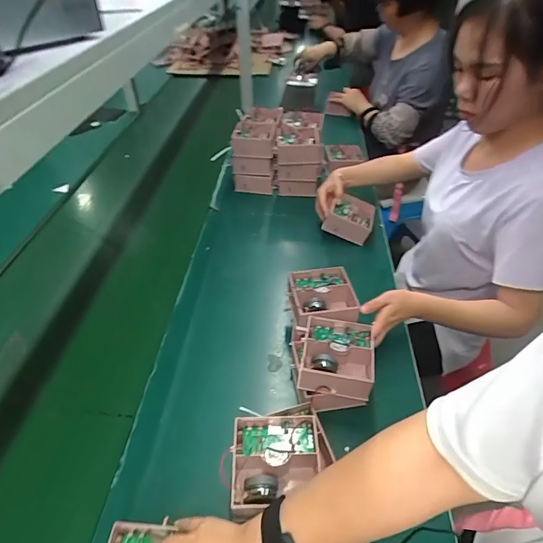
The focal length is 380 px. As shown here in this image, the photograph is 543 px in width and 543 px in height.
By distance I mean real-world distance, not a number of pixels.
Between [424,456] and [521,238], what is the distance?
0.458m

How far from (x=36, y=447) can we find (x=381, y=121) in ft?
4.000

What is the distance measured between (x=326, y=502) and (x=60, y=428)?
1.486 feet

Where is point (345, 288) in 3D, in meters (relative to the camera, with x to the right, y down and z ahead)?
(0.125, 0.028, 0.637)

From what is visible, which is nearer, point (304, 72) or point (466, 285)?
point (466, 285)

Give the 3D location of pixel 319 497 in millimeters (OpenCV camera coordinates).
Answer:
(41, 194, 325)

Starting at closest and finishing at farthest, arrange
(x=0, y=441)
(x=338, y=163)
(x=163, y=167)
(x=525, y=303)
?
(x=0, y=441)
(x=525, y=303)
(x=338, y=163)
(x=163, y=167)

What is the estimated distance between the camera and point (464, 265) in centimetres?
74.0

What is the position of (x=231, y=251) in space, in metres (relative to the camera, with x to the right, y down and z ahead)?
(-0.090, -0.045, 0.853)

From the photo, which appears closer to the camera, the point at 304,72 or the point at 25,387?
the point at 25,387

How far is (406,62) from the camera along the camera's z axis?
42.96 inches

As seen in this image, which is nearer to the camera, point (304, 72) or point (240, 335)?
point (240, 335)

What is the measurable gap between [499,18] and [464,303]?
1.356 feet

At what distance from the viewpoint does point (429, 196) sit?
78.6cm

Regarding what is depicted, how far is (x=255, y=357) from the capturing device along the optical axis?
29.52 inches

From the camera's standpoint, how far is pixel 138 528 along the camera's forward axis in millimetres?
430

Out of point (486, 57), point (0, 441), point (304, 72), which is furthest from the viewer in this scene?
point (304, 72)

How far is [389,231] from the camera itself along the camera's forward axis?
1462mm

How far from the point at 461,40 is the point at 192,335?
0.654m

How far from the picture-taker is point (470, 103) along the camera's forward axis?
59.2 centimetres

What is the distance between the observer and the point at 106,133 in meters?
1.420

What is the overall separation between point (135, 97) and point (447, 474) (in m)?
1.545

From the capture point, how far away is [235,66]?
71.92 inches
